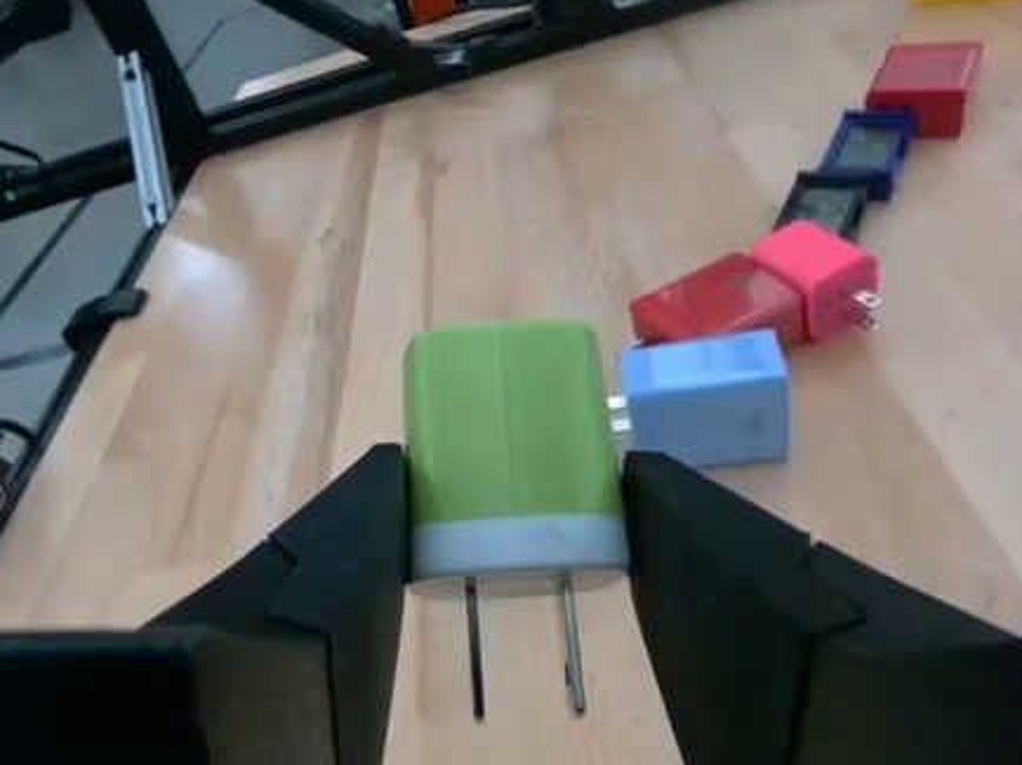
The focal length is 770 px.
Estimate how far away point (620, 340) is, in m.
0.35
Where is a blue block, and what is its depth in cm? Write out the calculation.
Pixel: (707, 384)
Endpoints: (628, 414), (787, 393)
Size in the image = sqrt((787 - 628)^2 + (414 - 393)^2) = 160 px
Actual size ≈ 5.3 cm
Distance = focal length * actual size / size in the image = 770 * 5.3 / 160 = 25.5 cm
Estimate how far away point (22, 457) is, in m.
0.42
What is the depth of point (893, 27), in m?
0.50
